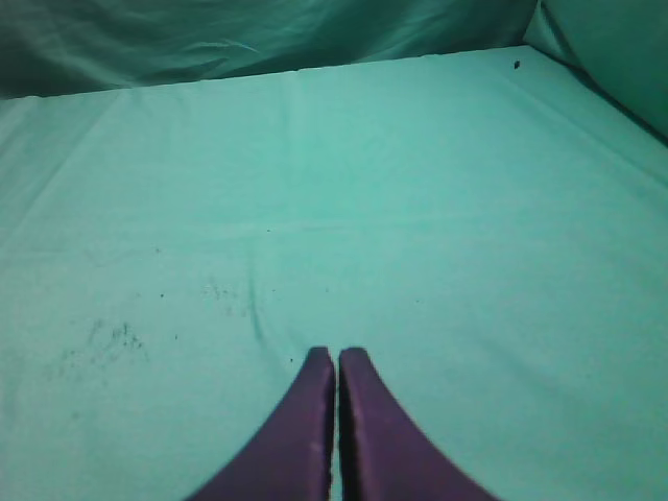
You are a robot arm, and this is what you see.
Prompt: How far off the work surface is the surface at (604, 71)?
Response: 2.0cm

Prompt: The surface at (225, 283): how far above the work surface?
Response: 0.0cm

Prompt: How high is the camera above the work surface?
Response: 23.3cm

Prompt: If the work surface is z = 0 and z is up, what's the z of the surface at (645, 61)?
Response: 4.9cm

